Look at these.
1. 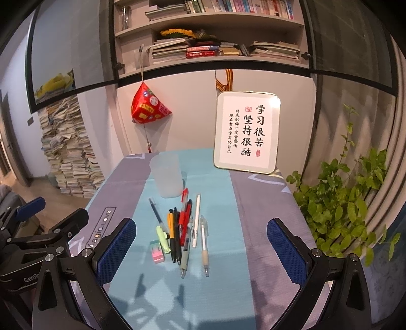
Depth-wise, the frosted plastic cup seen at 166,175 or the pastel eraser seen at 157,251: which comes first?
the pastel eraser
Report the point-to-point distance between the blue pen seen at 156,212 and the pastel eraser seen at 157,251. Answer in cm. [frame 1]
roughly 11.2 centimeters
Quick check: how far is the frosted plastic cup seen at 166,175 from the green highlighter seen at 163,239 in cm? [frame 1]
roughly 14.3 centimeters
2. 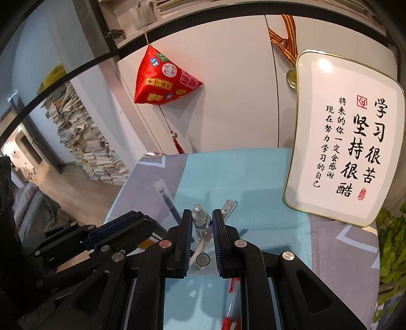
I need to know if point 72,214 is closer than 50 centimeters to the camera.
no
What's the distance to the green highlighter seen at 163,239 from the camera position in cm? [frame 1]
roughly 28.1 centimeters
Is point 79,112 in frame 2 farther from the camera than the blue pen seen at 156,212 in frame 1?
yes
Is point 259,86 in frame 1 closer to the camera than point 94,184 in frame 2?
yes
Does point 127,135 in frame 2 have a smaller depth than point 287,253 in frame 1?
no
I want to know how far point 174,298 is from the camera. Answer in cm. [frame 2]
roughly 18.2 centimeters
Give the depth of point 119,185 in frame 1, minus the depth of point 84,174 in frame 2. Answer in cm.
-119.3 centimeters
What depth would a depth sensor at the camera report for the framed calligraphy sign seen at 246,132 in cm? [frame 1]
roughly 43.4 centimeters
